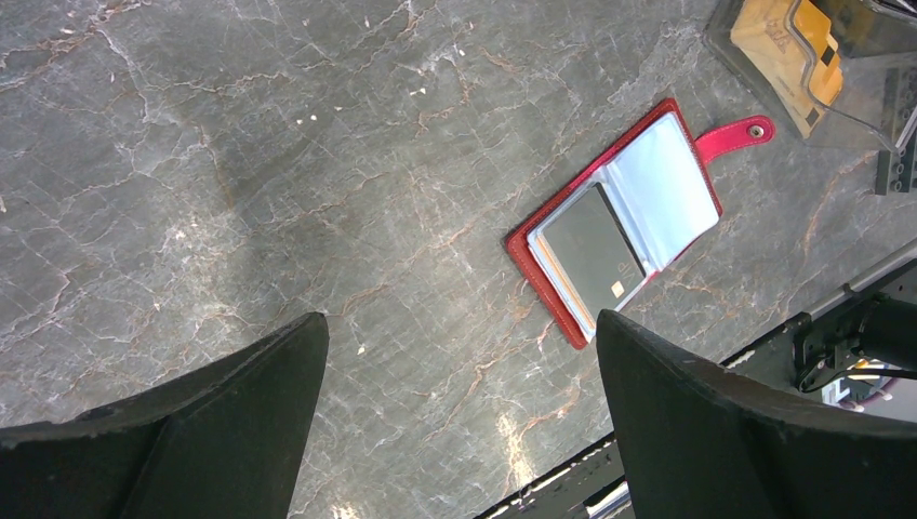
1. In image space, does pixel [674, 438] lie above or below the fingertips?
below
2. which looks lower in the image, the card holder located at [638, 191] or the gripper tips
the gripper tips
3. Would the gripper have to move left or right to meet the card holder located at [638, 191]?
right
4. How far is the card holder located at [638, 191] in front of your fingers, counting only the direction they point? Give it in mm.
158 millimetres
